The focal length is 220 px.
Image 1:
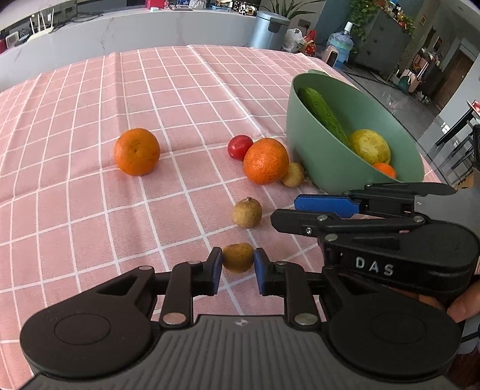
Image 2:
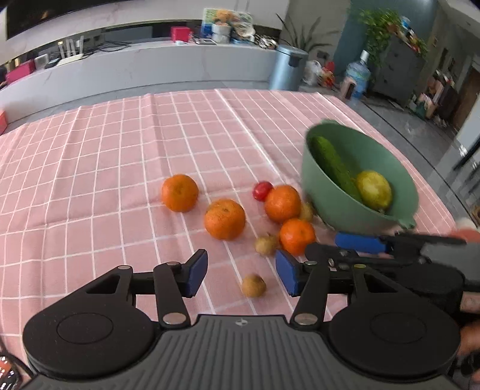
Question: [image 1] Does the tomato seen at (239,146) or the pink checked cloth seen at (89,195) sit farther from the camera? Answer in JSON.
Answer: {"answer": "tomato"}

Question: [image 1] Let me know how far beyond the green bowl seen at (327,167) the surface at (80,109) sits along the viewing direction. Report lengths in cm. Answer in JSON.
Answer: {"answer_cm": 3.2}

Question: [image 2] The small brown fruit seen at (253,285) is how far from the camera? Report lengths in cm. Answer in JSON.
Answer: {"answer_cm": 20.2}

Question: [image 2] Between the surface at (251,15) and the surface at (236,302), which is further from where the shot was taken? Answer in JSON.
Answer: {"answer": "surface at (251,15)"}

